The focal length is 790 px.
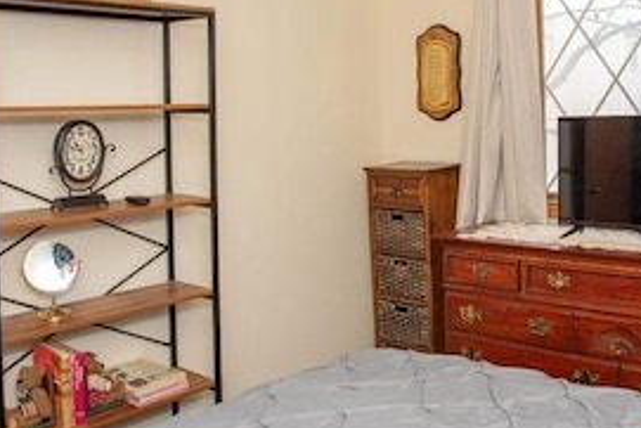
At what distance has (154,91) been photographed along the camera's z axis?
128 inches

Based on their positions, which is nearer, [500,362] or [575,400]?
[575,400]

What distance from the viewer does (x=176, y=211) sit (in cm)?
335

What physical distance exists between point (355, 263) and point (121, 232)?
4.55 ft

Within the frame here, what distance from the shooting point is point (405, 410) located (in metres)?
2.08

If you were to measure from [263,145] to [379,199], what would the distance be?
2.09ft

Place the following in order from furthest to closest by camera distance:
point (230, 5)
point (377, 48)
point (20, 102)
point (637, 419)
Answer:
point (377, 48), point (230, 5), point (20, 102), point (637, 419)

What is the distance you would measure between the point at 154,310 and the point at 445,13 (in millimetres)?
2013

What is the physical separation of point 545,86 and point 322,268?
1.42 metres

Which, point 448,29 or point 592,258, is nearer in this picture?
point 592,258

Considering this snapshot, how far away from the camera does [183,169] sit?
3.37 metres

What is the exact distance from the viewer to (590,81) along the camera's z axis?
3.54 metres

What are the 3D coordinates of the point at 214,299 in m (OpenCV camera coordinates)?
(-0.40, 0.32, 3.12)

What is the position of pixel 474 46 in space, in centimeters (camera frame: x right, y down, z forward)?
(75, -81, 369)

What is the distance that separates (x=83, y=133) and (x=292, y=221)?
121cm

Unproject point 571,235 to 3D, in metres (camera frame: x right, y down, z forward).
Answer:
(1.07, 0.09, 3.29)

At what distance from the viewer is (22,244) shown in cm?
290

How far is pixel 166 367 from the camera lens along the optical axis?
3157mm

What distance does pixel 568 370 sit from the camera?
3.10 meters

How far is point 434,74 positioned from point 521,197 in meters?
0.81

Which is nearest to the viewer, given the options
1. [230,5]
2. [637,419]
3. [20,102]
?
[637,419]

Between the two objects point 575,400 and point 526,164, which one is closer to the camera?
point 575,400

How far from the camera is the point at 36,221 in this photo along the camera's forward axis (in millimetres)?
2623
